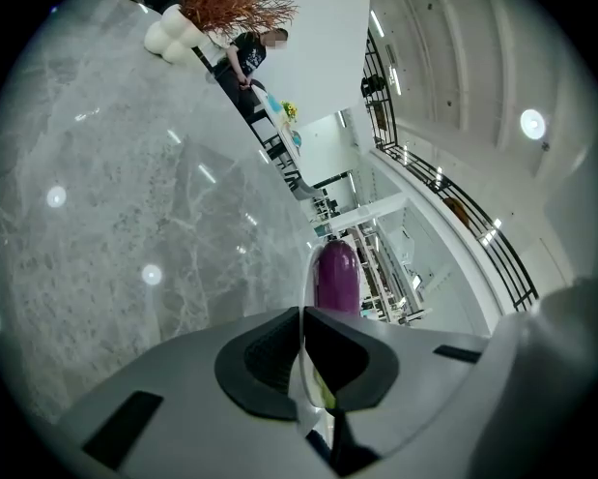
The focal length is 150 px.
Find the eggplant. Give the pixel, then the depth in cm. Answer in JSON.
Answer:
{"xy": [336, 278], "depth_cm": 16.9}

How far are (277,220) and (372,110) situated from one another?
5575mm

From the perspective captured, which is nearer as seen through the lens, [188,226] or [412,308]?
[188,226]

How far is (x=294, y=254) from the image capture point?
379mm

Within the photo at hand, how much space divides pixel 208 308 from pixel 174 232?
80 millimetres

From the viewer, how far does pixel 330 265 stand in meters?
0.177

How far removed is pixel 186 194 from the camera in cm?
14.0

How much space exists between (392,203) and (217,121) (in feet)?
10.721

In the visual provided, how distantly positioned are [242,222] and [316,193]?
5.071 ft

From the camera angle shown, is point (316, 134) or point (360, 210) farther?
point (316, 134)

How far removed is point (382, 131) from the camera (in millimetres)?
3951

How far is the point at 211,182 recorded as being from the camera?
0.598 ft

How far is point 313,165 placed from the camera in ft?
18.152

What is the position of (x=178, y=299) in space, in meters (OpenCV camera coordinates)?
(-0.103, 0.052, 0.100)

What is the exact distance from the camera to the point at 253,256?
223 millimetres

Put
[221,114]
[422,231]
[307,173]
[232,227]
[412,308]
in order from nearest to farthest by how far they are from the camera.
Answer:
[232,227] < [221,114] < [412,308] < [422,231] < [307,173]

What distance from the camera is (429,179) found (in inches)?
114.07

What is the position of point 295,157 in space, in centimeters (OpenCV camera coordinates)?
(-3.1, -64.7, 106.0)
